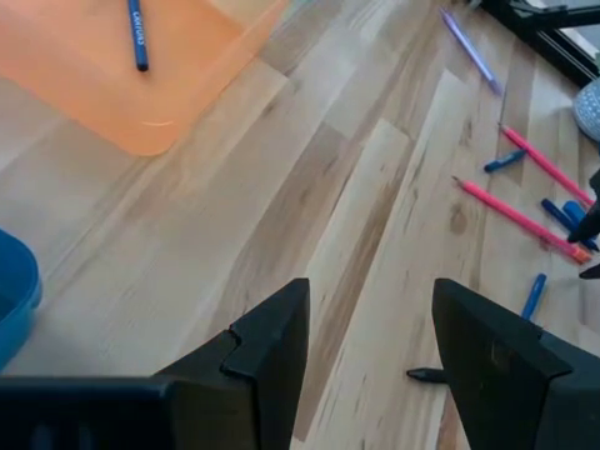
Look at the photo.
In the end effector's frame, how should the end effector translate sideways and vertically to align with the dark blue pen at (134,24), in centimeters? In the end effector's frame, pointing the fingers straight at the dark blue pen at (134,24) calls for a shift of 16.5 centimeters to the left and 9.6 centimeters up.
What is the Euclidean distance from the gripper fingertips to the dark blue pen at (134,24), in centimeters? About 30.2 centimeters.
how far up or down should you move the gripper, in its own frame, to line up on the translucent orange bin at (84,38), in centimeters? The up/down move of the end effector in its own frame that lines it up with the translucent orange bin at (84,38) is 8.5 centimeters up.
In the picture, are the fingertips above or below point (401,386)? In the picture, the fingertips are above point (401,386).
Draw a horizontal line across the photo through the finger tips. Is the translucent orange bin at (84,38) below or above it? The translucent orange bin at (84,38) appears above the finger tips in the photo.
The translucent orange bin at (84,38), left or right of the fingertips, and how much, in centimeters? From here, 19.1 centimeters to the left.
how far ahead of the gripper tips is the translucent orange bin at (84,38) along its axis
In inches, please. The translucent orange bin at (84,38) is 8.3 inches ahead.
